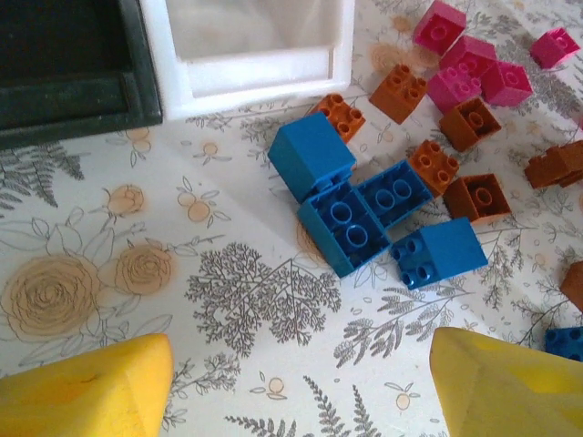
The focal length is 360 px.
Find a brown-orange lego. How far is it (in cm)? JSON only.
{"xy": [399, 93], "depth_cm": 26.0}
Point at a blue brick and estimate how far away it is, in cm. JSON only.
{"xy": [312, 159], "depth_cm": 20.0}
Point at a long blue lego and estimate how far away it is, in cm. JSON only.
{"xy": [442, 250], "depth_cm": 20.2}
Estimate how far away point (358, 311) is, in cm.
20.8
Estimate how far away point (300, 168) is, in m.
0.203
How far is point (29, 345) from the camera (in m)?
0.156
